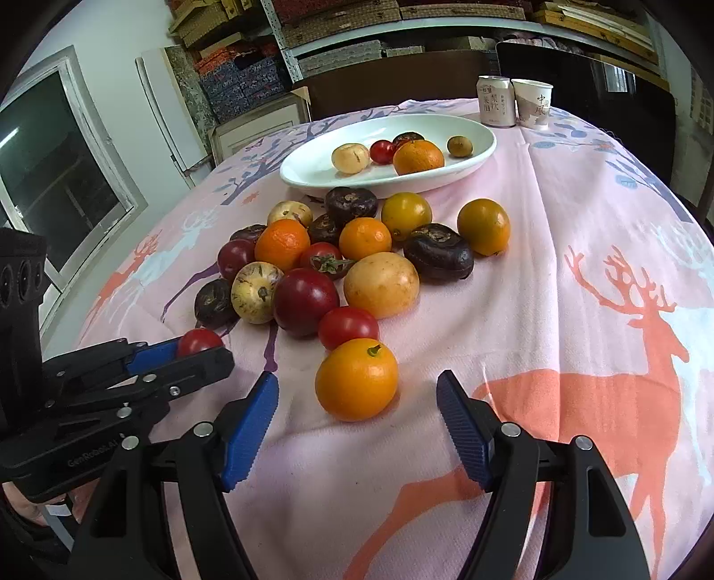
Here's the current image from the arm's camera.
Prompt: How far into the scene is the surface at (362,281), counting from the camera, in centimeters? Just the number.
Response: 14.9

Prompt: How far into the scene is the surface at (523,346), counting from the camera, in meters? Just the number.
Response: 0.120

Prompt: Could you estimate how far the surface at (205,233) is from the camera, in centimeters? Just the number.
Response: 31.9

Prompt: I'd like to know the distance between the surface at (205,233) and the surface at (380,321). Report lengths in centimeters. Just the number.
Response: 29.0

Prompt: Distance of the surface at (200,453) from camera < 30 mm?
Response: Nope

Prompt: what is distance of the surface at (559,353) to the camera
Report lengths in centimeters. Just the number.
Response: 11.3

